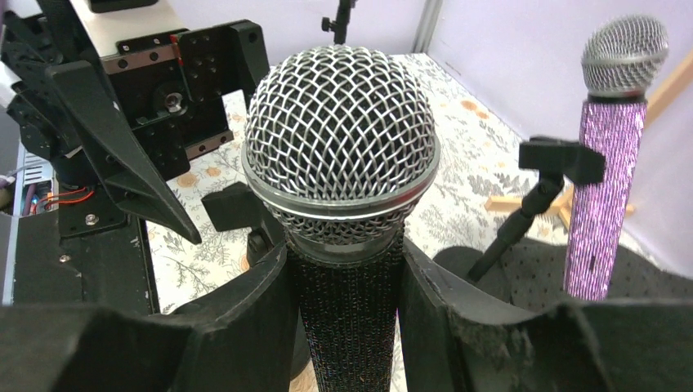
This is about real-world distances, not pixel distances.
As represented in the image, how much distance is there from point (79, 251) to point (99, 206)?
6.4 cm

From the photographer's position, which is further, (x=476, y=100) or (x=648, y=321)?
(x=476, y=100)

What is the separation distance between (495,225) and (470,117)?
11.76 inches

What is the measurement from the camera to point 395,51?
948 mm

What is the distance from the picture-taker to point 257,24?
25.5 centimetres

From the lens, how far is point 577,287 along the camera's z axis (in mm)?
328

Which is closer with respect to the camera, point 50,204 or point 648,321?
point 648,321

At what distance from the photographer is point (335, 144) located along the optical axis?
78 millimetres

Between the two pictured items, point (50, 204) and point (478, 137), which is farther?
point (478, 137)

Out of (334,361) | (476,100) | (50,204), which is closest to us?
(334,361)

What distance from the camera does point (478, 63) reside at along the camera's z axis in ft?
2.688

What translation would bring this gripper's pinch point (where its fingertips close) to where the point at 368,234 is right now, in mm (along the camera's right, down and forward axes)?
(6, -9, -59)

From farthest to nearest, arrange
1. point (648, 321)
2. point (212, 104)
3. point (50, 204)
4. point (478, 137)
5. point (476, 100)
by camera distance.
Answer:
point (476, 100) > point (478, 137) > point (50, 204) > point (212, 104) > point (648, 321)

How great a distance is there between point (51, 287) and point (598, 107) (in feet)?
1.796

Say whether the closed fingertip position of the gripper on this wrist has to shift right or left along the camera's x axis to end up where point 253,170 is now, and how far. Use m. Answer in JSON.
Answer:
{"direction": "left", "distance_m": 0.023}

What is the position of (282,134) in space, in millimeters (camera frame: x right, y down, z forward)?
(-16, -15, 81)

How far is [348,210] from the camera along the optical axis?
80 millimetres

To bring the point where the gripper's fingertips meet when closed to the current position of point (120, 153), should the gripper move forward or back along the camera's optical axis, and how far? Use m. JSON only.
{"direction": "forward", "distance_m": 0.058}

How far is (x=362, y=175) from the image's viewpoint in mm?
79

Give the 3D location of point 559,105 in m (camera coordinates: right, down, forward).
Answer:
(0.403, -0.182, 0.674)

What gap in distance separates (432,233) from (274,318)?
45.0cm

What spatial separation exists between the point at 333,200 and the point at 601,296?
35.3 centimetres

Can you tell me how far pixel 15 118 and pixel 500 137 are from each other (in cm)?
75.7

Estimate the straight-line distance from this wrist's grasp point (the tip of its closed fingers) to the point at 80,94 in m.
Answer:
0.174

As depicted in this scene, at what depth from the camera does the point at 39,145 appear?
383mm

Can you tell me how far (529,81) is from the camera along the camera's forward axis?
717 millimetres

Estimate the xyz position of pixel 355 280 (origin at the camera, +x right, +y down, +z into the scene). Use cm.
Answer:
(0.2, 2.4, 10.7)
